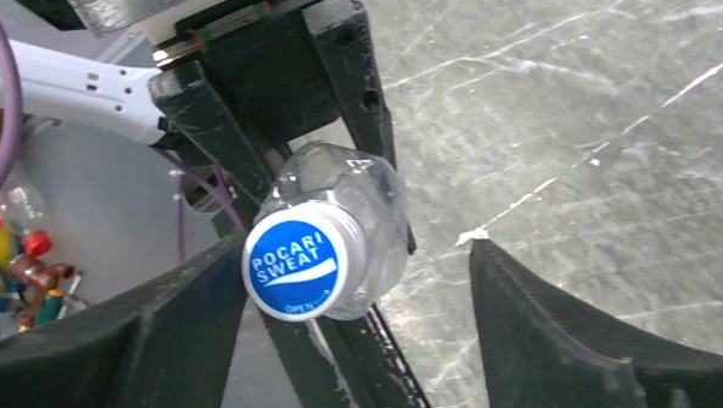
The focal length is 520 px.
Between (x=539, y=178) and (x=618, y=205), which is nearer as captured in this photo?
(x=618, y=205)

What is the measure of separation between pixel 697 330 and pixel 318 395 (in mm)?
352

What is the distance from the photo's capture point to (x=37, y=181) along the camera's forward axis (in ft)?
2.558

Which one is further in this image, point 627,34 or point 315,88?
point 627,34

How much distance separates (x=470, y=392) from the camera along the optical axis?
0.486m

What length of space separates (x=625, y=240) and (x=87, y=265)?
652 millimetres

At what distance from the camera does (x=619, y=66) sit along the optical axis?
48.3cm

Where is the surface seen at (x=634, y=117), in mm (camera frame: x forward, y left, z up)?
(470, -252, 80)

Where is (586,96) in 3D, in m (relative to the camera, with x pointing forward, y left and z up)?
(0.491, -0.216, 0.103)

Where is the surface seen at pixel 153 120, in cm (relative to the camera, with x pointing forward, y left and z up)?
(48.1, 19.0, 7.7)

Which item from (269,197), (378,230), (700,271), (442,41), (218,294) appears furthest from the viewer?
(442,41)

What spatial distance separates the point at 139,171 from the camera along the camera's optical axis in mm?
701

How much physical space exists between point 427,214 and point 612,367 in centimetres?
47.5

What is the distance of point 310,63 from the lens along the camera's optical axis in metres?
0.217

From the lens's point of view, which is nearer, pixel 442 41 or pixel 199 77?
pixel 199 77

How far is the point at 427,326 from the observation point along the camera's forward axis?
1.685ft

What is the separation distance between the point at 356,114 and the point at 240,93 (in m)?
0.049

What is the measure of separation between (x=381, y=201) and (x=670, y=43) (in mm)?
419

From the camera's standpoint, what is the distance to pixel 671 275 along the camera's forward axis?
1.433 ft

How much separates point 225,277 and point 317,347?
17.26 inches

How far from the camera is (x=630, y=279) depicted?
44.9 centimetres

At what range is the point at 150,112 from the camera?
0.479 m

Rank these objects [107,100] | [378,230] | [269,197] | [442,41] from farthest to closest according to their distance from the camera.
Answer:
[442,41], [107,100], [269,197], [378,230]
